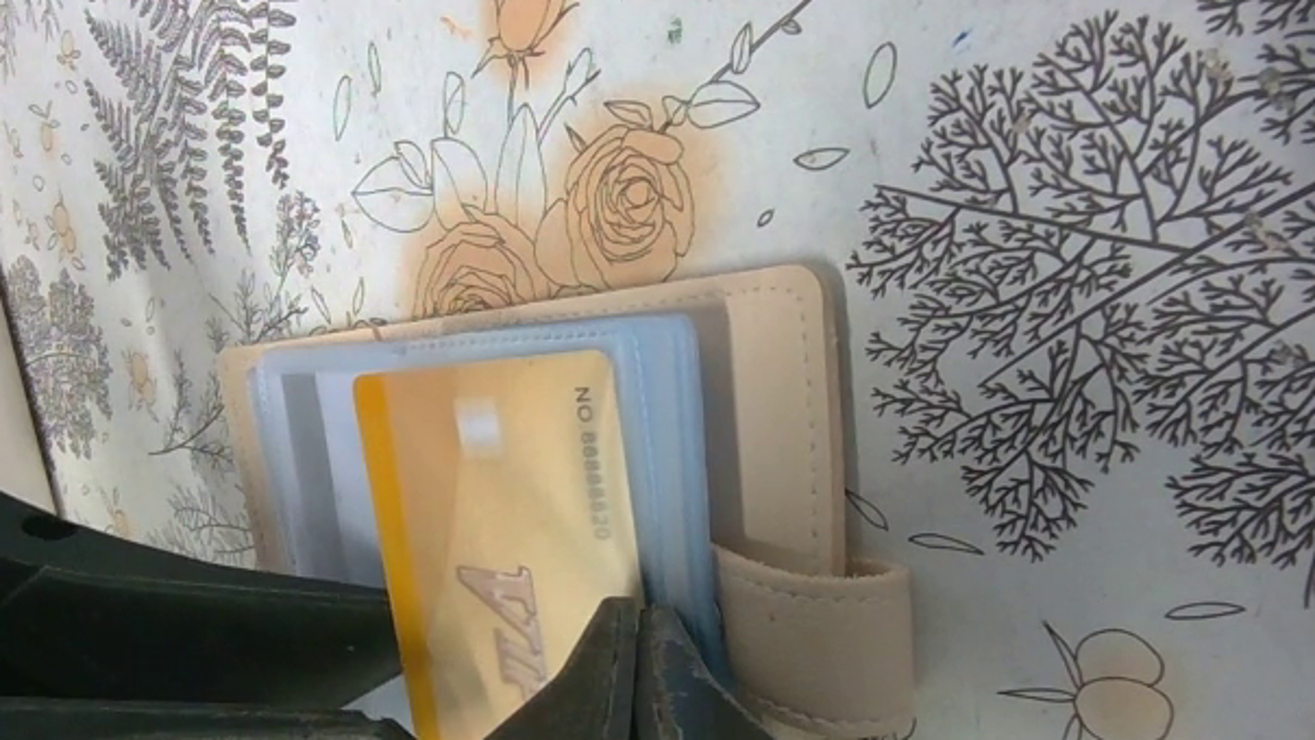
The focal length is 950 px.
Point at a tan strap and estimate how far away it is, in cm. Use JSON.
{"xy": [817, 627], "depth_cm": 12.9}
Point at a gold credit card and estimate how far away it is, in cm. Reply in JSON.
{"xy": [490, 434], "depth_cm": 15.6}
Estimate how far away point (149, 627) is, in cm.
17.9
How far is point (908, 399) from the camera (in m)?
0.123
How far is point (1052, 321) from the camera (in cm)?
10.9
